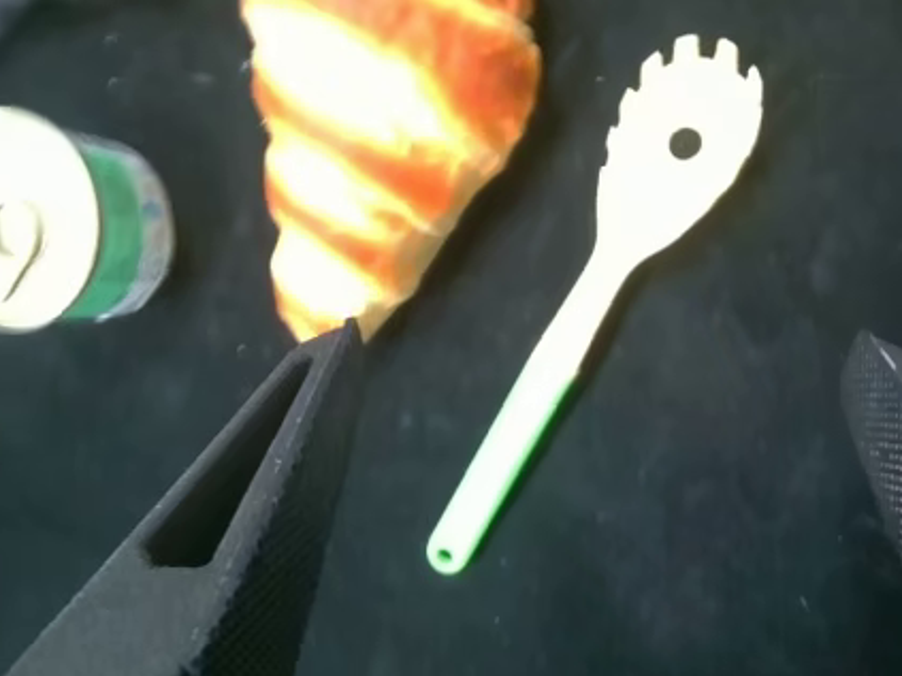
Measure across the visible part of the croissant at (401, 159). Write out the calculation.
True span ~ 6.8 cm
Endpoints: (265, 169), (507, 152)
Apparent span = sqrt((507 - 265)**2 + (169 - 152)**2) = 243 px
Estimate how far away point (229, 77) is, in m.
0.223
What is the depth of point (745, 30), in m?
0.189
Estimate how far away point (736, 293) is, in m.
0.199
